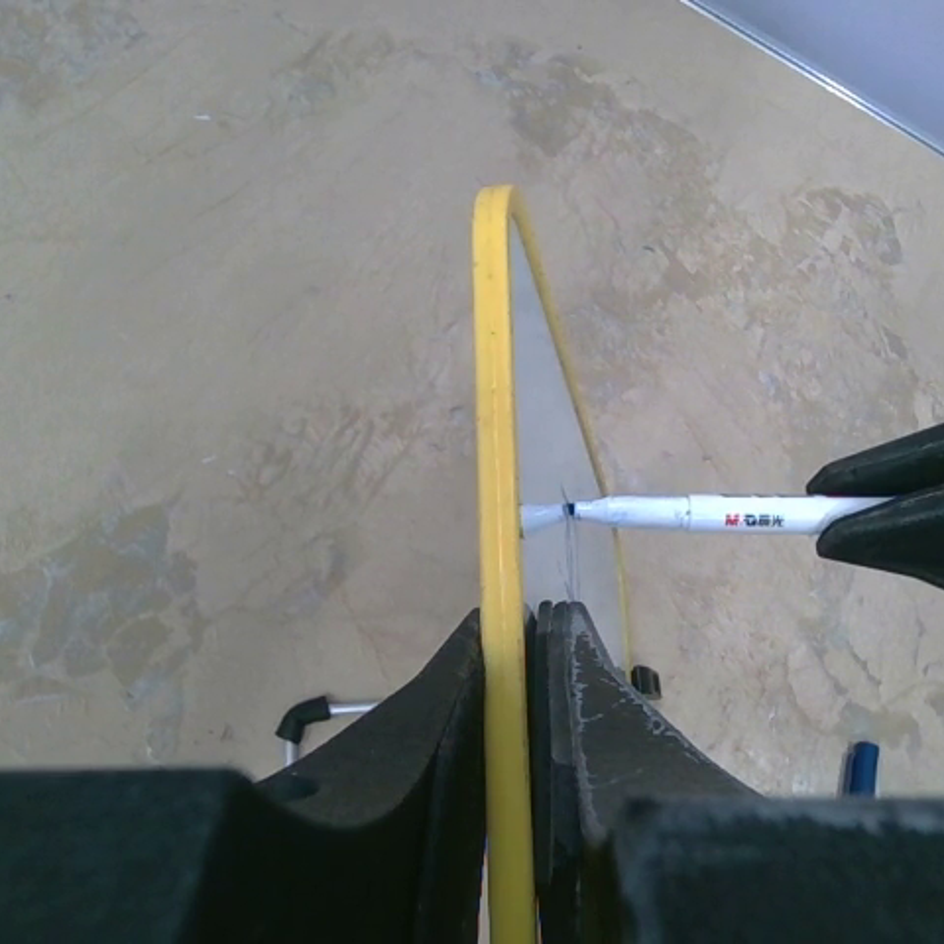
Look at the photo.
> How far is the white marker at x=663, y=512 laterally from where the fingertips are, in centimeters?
right: 3.1
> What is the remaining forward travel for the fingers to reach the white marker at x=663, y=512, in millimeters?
62
